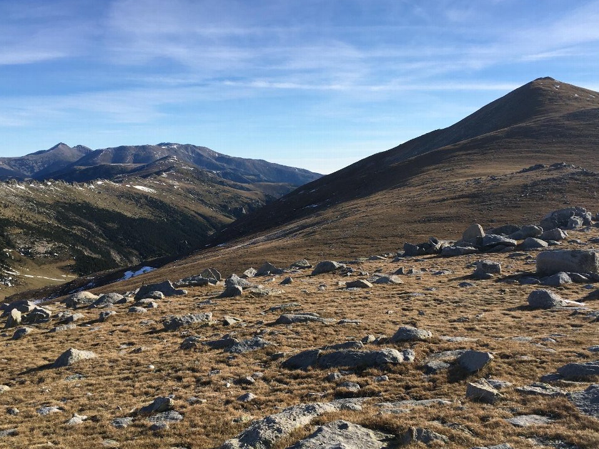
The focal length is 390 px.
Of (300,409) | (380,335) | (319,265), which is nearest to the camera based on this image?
(300,409)

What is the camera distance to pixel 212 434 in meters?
14.2

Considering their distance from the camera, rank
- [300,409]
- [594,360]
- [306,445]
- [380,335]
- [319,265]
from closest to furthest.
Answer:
1. [306,445]
2. [300,409]
3. [594,360]
4. [380,335]
5. [319,265]

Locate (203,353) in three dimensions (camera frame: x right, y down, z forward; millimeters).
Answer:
(-5882, 7972, 23243)

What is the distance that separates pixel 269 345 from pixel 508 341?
43.0ft

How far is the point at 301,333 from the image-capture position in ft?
82.1

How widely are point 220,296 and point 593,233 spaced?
44630mm

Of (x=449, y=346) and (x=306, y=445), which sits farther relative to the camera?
(x=449, y=346)

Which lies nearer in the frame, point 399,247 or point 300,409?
point 300,409

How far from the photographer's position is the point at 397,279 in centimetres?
3872

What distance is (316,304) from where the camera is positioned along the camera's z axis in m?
32.5

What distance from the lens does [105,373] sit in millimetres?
21720

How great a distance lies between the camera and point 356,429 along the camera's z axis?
1284cm

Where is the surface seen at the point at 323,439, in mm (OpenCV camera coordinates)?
(757, 6842, 12154)

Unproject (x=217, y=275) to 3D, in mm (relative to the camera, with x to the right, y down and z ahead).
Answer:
(-11024, 6874, 51072)

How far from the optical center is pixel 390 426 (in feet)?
43.2

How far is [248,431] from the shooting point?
13.3 meters

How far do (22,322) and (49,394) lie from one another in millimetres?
20539

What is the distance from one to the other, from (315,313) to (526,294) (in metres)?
16.3

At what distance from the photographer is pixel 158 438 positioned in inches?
564

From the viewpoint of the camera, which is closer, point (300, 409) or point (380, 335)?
point (300, 409)

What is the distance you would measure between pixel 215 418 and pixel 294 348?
7886mm

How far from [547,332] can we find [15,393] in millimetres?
29499
